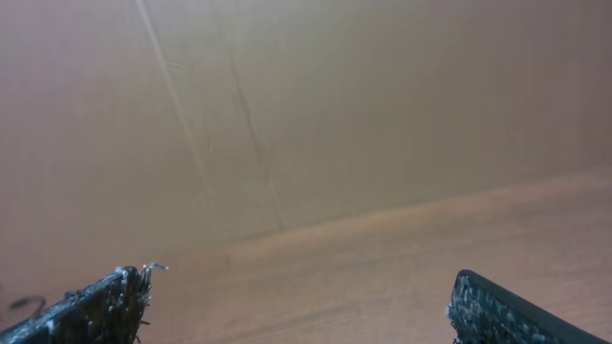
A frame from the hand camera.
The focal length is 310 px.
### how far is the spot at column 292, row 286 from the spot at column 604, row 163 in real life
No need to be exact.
About 626 mm, straight-line.

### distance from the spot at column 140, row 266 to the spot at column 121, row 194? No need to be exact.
That's roughly 179 mm.

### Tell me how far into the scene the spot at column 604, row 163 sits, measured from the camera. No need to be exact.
I'd say 581 mm.

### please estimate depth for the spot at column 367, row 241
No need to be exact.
Approximately 567 mm.

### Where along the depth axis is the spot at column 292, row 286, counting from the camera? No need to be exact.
I'd estimate 510 mm.

